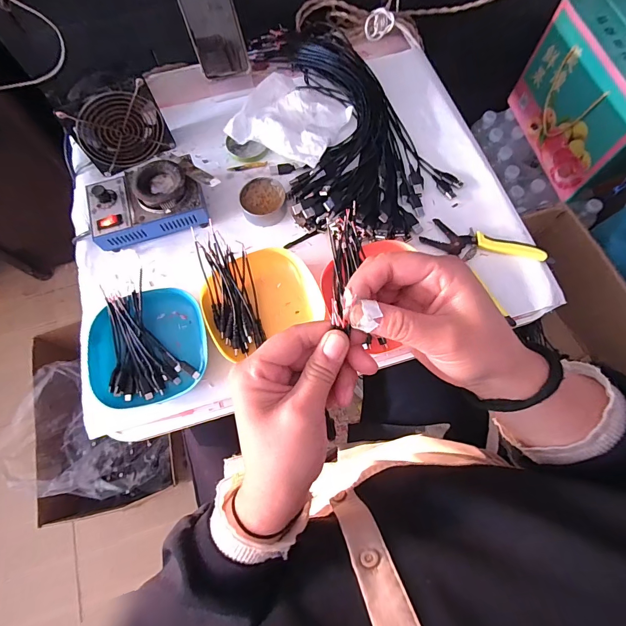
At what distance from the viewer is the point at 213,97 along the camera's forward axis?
60.2 cm

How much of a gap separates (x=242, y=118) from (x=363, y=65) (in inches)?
9.02

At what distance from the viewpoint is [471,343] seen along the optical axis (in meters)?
0.218

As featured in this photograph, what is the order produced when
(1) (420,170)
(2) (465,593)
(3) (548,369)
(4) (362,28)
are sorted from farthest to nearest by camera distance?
(4) (362,28) → (1) (420,170) → (3) (548,369) → (2) (465,593)

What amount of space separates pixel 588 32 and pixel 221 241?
792mm

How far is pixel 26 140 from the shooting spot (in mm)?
698

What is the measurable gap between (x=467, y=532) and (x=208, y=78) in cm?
68.1

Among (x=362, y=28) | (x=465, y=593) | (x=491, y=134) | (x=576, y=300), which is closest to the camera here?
(x=465, y=593)

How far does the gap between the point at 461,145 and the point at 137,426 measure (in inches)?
23.27

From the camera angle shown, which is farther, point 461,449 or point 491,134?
point 491,134

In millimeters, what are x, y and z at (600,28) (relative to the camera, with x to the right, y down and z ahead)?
(535, -531, 679)

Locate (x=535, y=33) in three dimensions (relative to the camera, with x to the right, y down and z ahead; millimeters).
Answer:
(471, -592, 773)

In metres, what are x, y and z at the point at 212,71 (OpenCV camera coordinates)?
(-0.161, -0.386, 0.583)

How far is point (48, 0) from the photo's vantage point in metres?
0.502

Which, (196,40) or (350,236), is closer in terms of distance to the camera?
(350,236)

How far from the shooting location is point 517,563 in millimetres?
198

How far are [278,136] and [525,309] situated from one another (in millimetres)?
418

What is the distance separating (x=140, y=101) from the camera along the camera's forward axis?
1.651 feet

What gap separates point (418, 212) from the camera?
20.09 inches

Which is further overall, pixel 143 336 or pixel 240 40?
pixel 240 40

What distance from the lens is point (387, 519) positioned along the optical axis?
0.256m

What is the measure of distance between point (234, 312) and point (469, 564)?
33.8 centimetres

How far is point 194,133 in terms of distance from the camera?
58.0 centimetres
